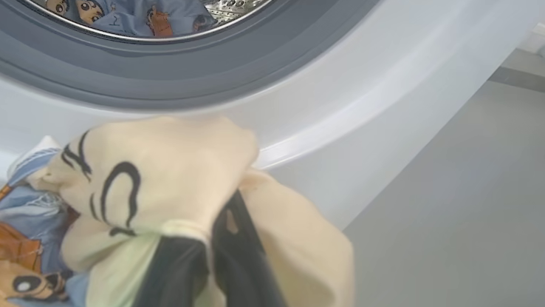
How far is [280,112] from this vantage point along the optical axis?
0.299 m

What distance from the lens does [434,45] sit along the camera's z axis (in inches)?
11.12

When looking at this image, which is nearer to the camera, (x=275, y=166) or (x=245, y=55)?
(x=245, y=55)

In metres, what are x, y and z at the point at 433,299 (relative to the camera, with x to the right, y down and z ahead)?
(0.245, 0.222, 0.610)

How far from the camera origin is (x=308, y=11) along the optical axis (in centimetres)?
25.9

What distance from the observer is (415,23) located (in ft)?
0.885

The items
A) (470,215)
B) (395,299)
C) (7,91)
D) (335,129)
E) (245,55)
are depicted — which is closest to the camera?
(7,91)

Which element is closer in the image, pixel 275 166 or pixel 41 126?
pixel 41 126

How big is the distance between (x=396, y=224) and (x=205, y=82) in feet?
1.823

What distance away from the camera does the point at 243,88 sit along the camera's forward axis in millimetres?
264

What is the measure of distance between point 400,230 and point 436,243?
0.069 m

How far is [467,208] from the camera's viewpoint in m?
0.811

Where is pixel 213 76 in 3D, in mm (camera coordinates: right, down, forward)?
(-41, -54, 248)

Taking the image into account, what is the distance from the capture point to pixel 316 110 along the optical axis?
0.308 metres

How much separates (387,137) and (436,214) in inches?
19.32

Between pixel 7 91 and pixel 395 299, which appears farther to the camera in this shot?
pixel 395 299

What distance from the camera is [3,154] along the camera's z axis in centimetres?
23.5

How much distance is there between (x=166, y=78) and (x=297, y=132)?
0.124 metres

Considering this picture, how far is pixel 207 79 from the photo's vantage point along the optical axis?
248mm

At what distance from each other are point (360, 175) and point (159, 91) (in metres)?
0.227

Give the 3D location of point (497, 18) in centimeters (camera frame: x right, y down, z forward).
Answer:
(15.9, -9.6, 26.8)

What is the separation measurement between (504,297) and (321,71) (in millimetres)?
599

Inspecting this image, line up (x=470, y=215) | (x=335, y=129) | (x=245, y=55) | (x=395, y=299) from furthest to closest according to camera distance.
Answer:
(x=470, y=215)
(x=395, y=299)
(x=335, y=129)
(x=245, y=55)
